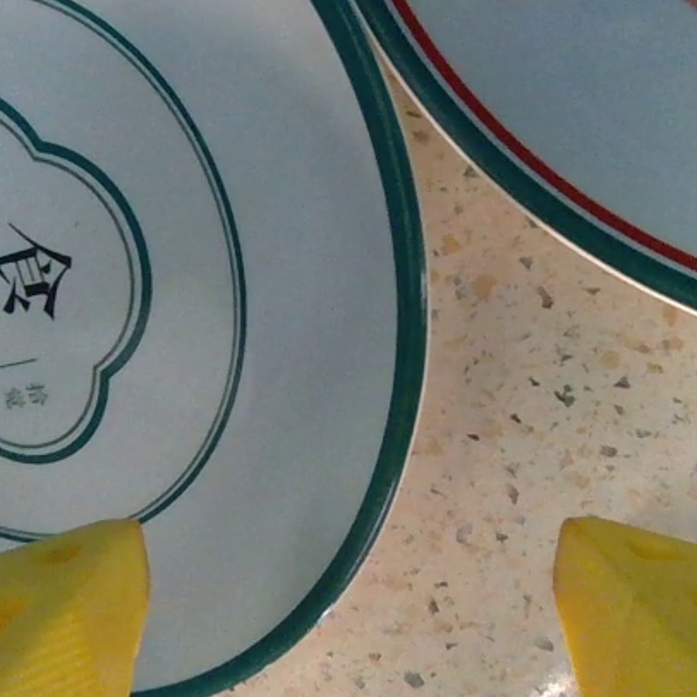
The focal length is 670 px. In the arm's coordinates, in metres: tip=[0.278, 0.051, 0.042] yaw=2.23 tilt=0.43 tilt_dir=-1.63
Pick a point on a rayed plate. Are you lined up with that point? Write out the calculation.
Rayed plate: pixel (613, 40)
Spot straight below the gripper: (381, 503)
Error right in the picture ≈ 0.032 m
Error up in the picture ≈ 0.069 m
Picture right, in the arm's axes = (cos(yaw), sin(yaw)) = (cos(2.23), sin(2.23)) = (-0.612, 0.790)
Picture up, in the arm's axes = (-sin(yaw), cos(yaw)) = (-0.790, -0.612)
Move = error right × picture right + error up × picture up = 0.032 × (-0.612, 0.790) + 0.069 × (-0.790, -0.612) = (-0.074, -0.017) m
New position = tip + move = (0.278, 0.051) + (-0.074, -0.017) = (0.204, 0.034) m
Distance to move = √((-0.074)² + (-0.017)²) = 0.076 m
Lined up (within 0.02 m)? 0.076 ≥ 0.02, so no
